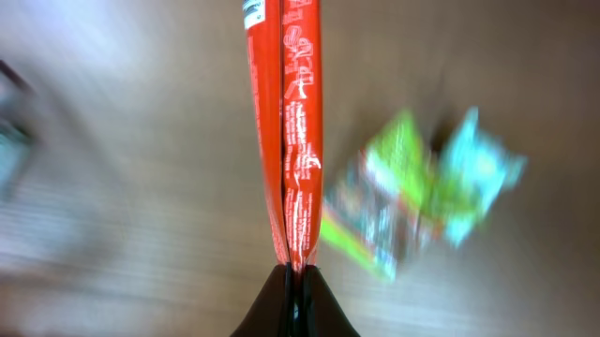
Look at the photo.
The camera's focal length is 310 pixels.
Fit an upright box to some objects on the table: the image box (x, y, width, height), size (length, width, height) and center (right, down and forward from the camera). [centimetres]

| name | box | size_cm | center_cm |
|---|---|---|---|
| light blue wrapper | [440, 107, 87, 138] | [12.9, 10.5, 4.4] | [19.4, 1.4, 34.2] |

